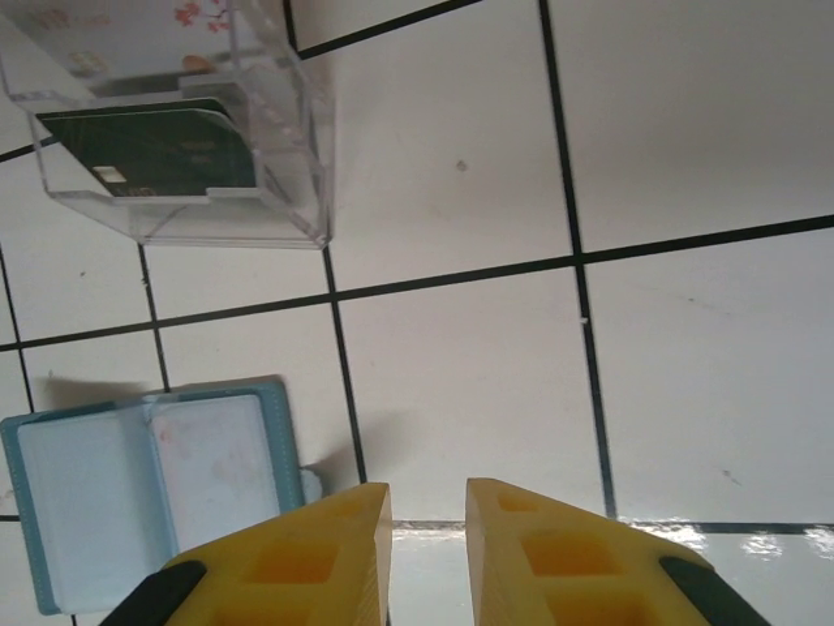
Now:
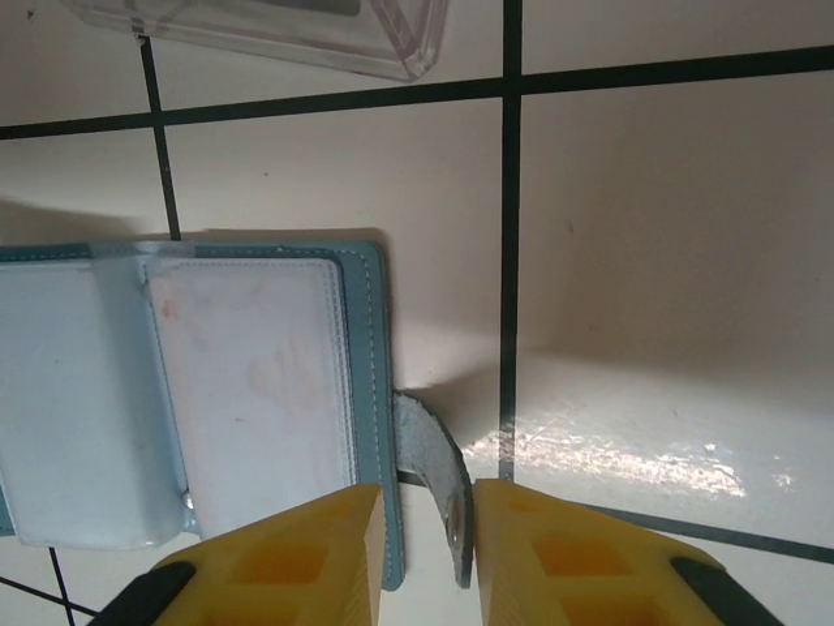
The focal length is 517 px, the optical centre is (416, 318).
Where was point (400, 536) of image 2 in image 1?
hidden
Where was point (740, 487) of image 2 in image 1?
hidden
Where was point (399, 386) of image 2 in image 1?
[301, 464]
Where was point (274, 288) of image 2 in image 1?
[225, 415]
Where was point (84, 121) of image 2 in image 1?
[112, 329]
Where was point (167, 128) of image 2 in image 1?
[160, 329]
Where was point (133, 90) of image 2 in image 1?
[141, 311]
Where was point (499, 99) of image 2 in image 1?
[327, 304]
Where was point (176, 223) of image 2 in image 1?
[167, 382]
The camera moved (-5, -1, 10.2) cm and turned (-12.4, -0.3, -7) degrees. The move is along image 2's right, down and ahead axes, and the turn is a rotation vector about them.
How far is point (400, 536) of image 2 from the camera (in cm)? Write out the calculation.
Same point in image 1: hidden, so can't triangulate
Depth by eye ≈ 14.9 cm
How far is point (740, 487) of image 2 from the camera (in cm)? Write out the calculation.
Same point in image 1: hidden, so can't triangulate
Depth by eye ≈ 11.4 cm
